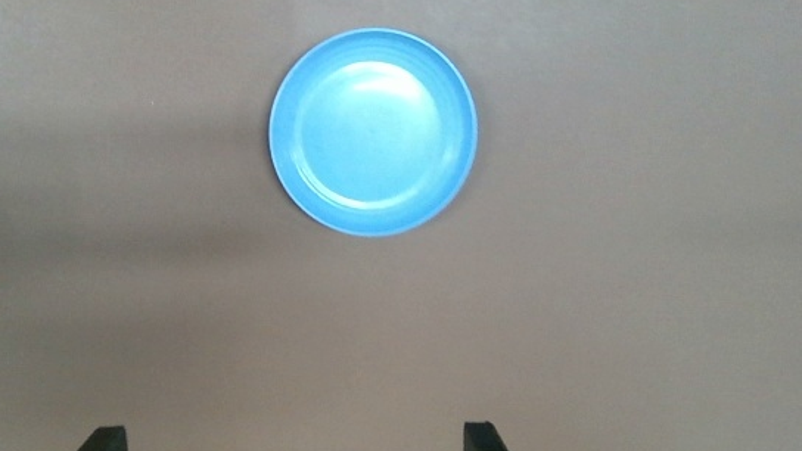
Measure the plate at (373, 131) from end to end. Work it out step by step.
True span: about 20.2 cm
Opposite edges: (267, 132), (478, 132)
Span in pixels = 478 - 267 = 211 px
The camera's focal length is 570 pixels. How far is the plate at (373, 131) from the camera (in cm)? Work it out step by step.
Distance from the camera = focal length * true span / span in pixels = 570 * 20.2 / 211 = 54.6 cm
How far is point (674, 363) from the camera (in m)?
0.628
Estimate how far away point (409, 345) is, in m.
0.626
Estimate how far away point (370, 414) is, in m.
0.650
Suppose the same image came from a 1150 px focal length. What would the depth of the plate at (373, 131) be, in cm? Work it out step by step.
Distance from the camera = focal length * true span / span in pixels = 1150 * 20.2 / 211 = 110.1 cm
